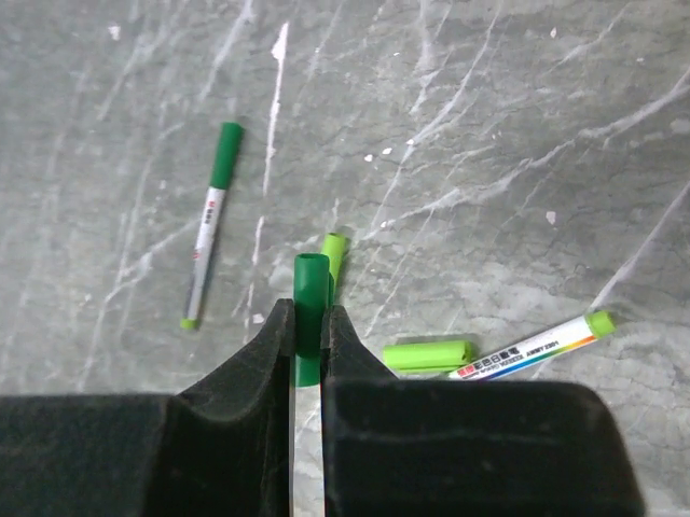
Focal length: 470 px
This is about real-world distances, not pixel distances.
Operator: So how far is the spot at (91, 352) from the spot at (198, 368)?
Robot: about 14.7 centimetres
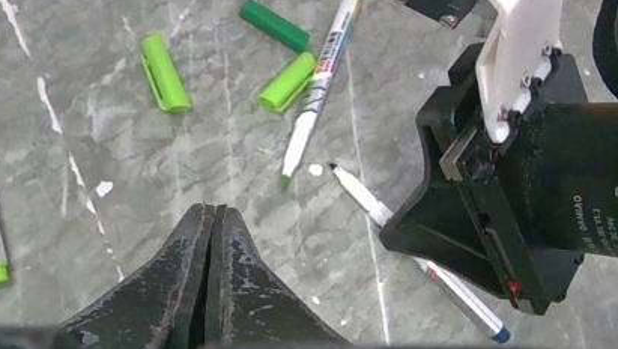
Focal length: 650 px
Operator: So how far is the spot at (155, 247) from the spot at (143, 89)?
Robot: about 8.1 centimetres
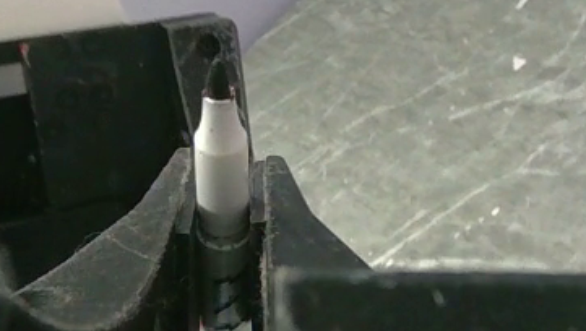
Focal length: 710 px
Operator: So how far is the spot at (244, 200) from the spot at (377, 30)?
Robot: about 60.4 centimetres
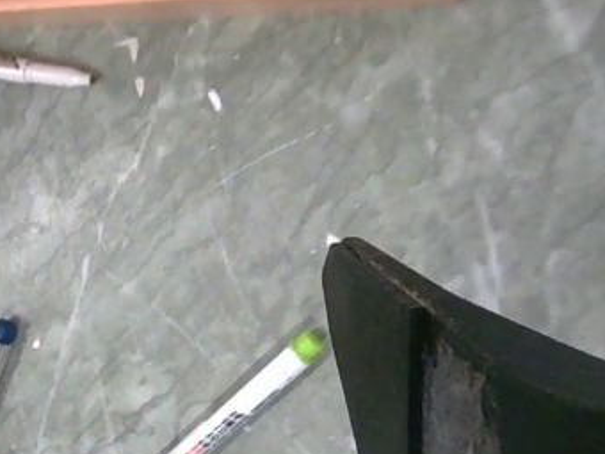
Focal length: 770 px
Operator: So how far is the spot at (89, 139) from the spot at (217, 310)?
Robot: about 8.6 centimetres
